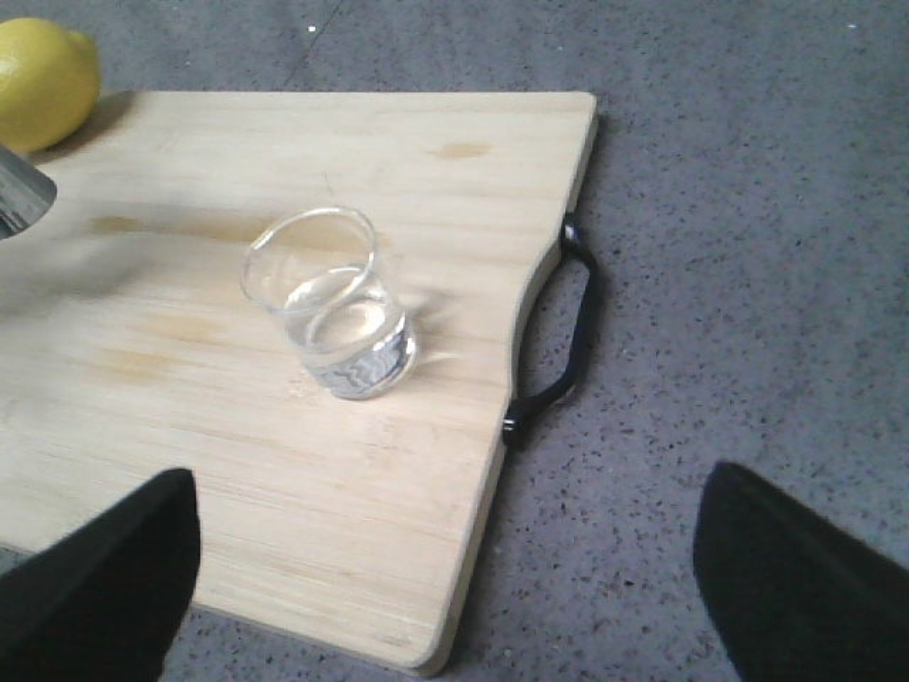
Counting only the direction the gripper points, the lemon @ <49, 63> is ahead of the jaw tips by 32.5 centimetres.
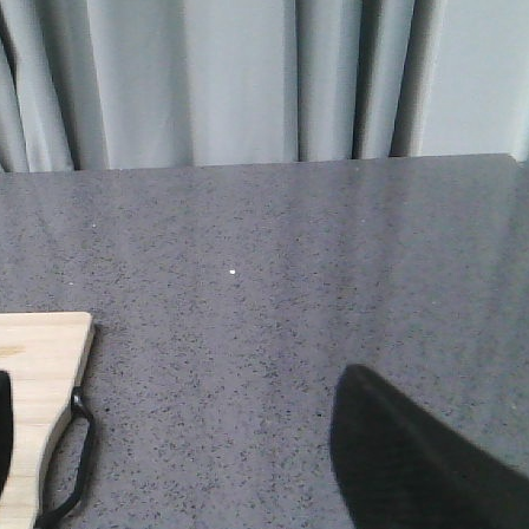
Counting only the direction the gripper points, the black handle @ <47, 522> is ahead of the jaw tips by 15.7 centimetres.
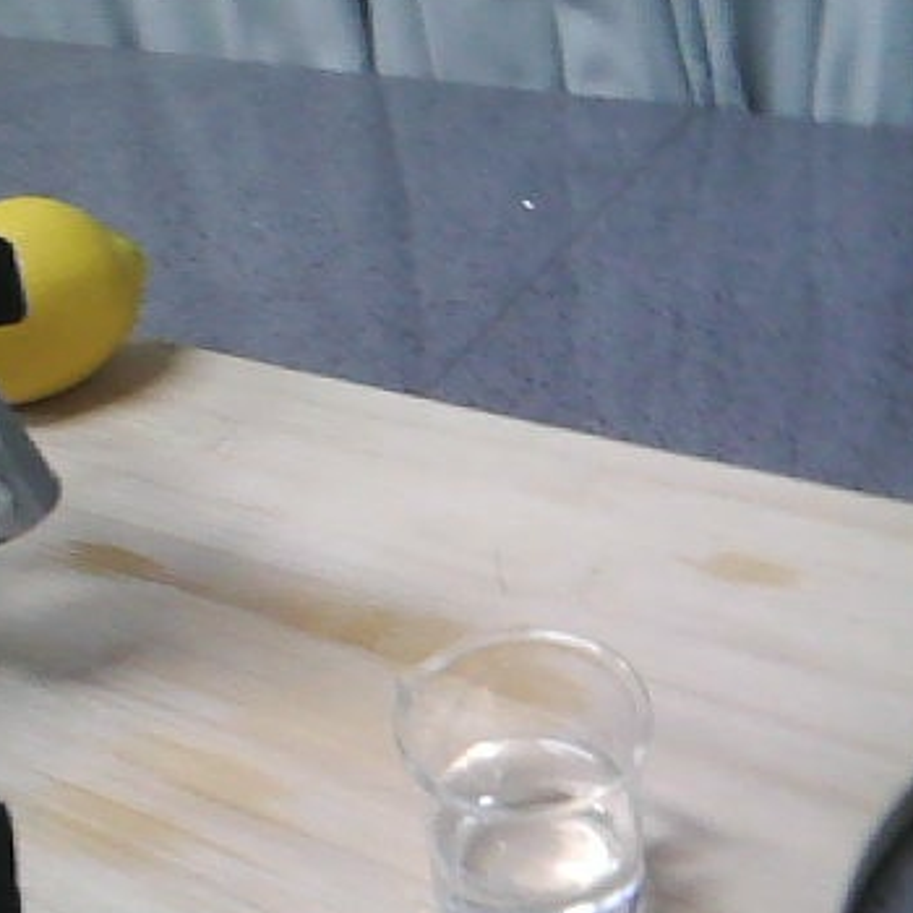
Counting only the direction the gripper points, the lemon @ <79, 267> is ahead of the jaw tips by 34.0 centimetres.
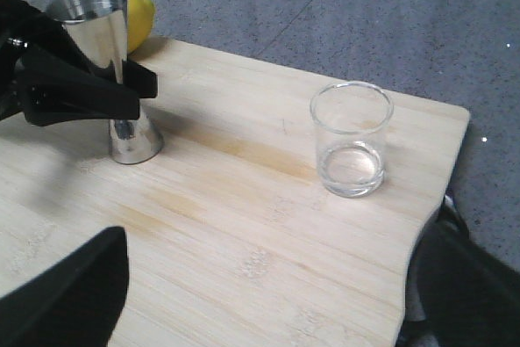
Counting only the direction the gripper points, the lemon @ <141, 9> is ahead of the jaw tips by 32.1 centimetres.
